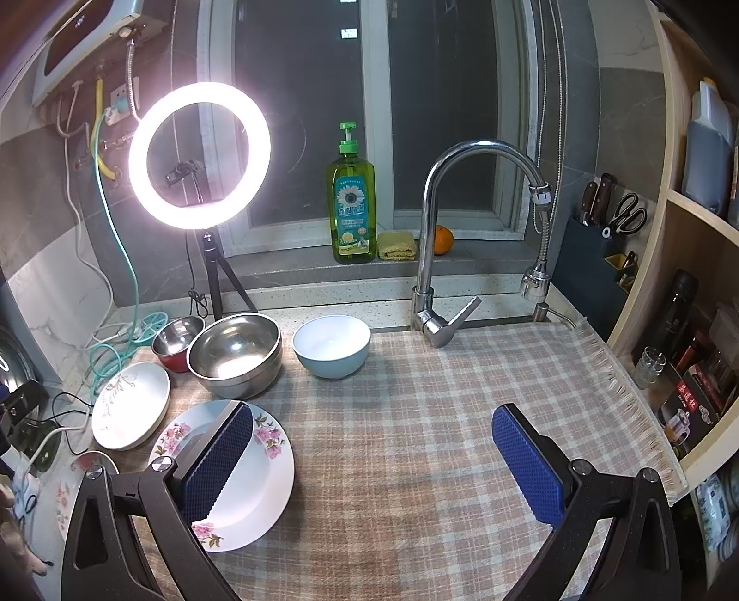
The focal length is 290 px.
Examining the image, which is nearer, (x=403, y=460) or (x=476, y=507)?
(x=476, y=507)

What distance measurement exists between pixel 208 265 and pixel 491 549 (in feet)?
2.014

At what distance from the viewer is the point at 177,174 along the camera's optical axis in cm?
39.5

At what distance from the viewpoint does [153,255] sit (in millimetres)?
510

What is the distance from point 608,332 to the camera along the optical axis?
17.05 inches

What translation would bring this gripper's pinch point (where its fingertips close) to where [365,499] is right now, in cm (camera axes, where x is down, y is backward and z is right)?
(15.5, -13.5, -0.7)

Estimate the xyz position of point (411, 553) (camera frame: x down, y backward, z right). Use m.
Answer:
(0.231, -0.212, 0.041)

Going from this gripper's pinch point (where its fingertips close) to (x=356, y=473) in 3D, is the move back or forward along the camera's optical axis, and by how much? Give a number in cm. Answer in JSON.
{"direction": "forward", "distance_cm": 16.1}

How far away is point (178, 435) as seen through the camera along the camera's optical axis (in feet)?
0.959

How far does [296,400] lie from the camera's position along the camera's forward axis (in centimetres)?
37.2

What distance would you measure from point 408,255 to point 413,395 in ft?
1.022

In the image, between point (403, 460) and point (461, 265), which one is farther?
point (461, 265)

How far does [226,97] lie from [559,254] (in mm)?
767

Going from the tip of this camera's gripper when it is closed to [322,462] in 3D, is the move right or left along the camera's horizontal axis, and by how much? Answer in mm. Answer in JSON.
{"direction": "left", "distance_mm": 58}

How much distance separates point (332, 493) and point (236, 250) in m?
0.610

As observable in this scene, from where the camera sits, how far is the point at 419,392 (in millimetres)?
380

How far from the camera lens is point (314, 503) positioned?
260mm

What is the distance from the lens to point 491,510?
24.1 cm

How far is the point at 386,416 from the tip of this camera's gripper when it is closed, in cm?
23.9

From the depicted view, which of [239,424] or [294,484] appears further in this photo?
[294,484]

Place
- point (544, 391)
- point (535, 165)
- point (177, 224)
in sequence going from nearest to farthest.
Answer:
point (535, 165)
point (544, 391)
point (177, 224)

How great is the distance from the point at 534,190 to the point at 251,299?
0.577 meters

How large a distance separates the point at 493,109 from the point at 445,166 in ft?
1.415

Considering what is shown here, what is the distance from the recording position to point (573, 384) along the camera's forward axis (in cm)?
36.6

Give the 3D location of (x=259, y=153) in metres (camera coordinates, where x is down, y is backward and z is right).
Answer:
(-0.262, -0.366, -0.175)

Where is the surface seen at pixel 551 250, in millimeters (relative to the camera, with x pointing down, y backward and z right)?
(-174, -583, 442)

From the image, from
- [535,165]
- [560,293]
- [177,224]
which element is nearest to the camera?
[535,165]
